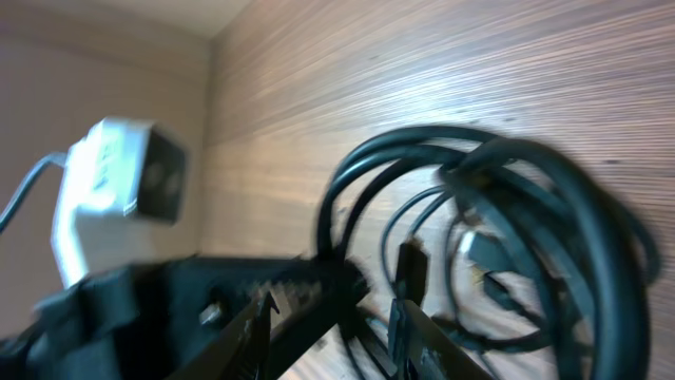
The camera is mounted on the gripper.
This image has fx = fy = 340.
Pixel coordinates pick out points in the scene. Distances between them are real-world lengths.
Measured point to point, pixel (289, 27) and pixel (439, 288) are 46.2 cm apart.
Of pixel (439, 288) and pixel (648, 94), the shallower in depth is pixel (648, 94).
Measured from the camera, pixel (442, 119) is 31.5 cm away.
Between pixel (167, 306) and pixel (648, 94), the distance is 27.7 cm.
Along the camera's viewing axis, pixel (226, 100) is 77.2 cm out.
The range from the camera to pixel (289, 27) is 55.6 cm.
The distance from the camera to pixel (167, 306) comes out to 12.0 cm.
